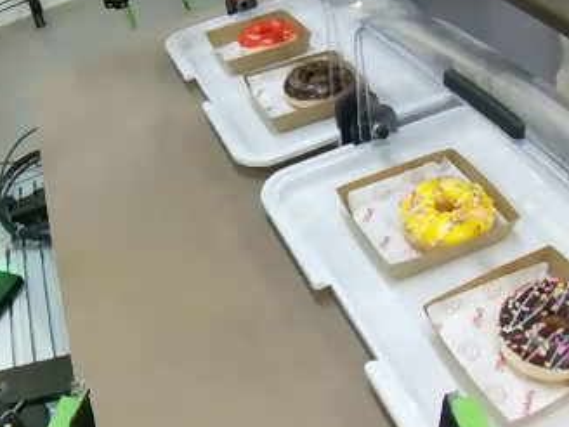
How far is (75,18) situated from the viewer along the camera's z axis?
3.660 metres

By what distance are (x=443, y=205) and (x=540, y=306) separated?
0.516 ft

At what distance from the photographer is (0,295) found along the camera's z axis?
85.9 centimetres

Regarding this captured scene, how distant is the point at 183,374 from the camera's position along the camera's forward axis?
0.546 meters

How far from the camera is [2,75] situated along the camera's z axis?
3222 mm

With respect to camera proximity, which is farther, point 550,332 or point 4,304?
point 4,304

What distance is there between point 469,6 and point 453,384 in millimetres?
2933

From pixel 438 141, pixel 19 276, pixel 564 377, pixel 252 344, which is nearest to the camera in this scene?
pixel 564 377

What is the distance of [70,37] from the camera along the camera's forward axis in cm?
341.8

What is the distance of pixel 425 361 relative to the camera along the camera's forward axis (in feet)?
1.662

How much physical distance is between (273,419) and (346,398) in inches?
2.45

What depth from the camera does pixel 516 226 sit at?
23.70 inches

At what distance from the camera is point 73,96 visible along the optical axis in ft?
3.308

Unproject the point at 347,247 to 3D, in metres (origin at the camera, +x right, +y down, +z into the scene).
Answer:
(0.063, 0.033, 0.621)

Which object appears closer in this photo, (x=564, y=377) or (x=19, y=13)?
(x=564, y=377)

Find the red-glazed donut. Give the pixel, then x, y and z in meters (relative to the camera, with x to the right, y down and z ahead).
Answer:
[266, 30], at (-0.026, -0.290, 0.971)

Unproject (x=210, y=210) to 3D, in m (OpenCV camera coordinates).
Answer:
(-0.084, -0.003, 0.713)

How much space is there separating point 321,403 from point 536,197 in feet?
1.045
